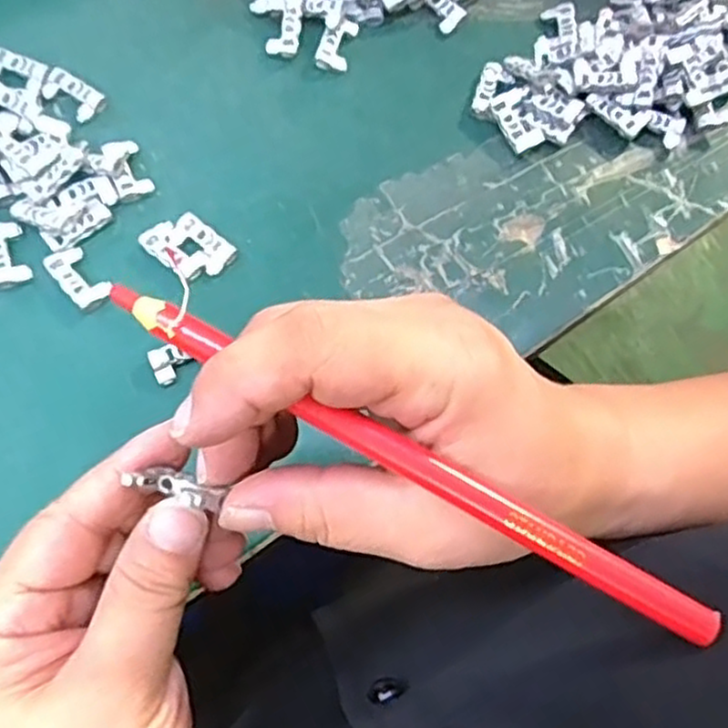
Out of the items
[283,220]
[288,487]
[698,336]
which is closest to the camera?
[288,487]

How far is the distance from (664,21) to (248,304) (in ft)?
0.840

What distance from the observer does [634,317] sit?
3.673ft

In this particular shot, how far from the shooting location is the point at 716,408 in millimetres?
238

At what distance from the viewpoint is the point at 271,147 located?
1.150 feet

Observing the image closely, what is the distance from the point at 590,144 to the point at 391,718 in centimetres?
27.6

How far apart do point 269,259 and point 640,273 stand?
17.1cm

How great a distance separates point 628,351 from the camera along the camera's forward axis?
109.8 cm

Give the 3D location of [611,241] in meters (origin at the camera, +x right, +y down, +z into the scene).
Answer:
(0.116, -0.057, 0.338)

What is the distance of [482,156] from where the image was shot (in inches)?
13.75

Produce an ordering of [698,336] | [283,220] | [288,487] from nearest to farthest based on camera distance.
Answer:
[288,487] → [283,220] → [698,336]

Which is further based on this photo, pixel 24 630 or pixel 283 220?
pixel 283 220

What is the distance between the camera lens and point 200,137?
351 millimetres

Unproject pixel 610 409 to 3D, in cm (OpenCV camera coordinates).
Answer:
(7.4, 1.4, 21.8)

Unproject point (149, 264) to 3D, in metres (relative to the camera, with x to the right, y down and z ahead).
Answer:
(-0.096, -0.044, 0.327)

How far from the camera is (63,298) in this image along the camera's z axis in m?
0.318

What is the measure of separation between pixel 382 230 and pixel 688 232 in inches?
5.72

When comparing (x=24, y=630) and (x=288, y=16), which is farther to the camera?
(x=288, y=16)

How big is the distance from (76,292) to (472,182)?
0.187m

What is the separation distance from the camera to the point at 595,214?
34.1cm

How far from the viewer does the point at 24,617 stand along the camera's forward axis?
0.629ft

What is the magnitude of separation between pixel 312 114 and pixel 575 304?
0.516ft

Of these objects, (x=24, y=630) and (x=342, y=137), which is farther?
(x=342, y=137)
